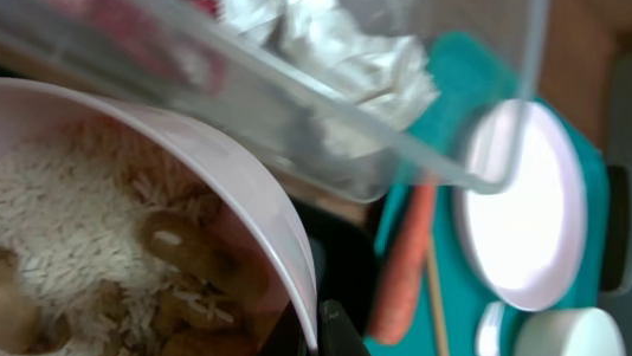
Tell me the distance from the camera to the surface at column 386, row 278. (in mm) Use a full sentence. The estimated depth of the surface at column 386, row 278 from the camera is 260 mm.
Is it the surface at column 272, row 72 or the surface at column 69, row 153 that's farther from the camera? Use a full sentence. Of the surface at column 272, row 72 and the surface at column 69, row 153, the one farther from the camera is the surface at column 272, row 72.
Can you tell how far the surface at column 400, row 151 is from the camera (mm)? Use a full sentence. Looking through the camera, the surface at column 400, row 151 is about 160 mm away.
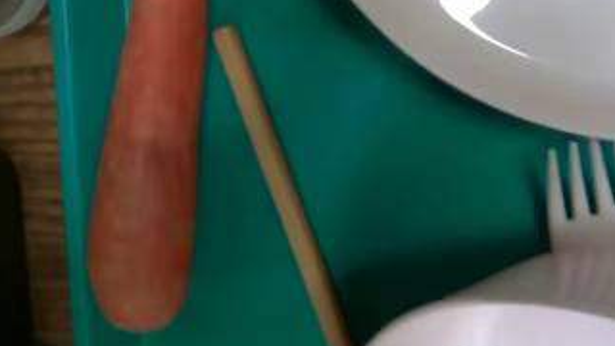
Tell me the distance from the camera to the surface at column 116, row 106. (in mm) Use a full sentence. The estimated depth of the surface at column 116, row 106 from the camera is 161 mm.
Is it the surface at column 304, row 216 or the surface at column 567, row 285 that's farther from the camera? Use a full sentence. Of the surface at column 304, row 216 and the surface at column 567, row 285, the one farther from the camera is the surface at column 304, row 216.
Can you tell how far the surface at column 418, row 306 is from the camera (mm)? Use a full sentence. Looking through the camera, the surface at column 418, row 306 is about 182 mm away.
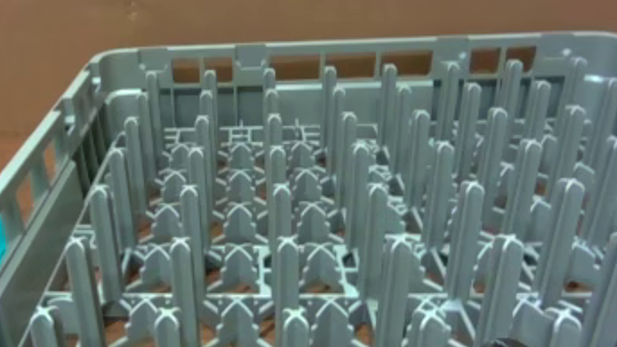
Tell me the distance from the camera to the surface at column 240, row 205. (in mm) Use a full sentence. The estimated depth of the surface at column 240, row 205 from the camera is 447 mm.
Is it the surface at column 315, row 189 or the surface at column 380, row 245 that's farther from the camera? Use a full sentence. Of the surface at column 315, row 189 and the surface at column 380, row 245, the one farther from the camera is the surface at column 315, row 189.
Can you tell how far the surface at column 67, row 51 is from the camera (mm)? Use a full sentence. Looking through the camera, the surface at column 67, row 51 is about 578 mm away.
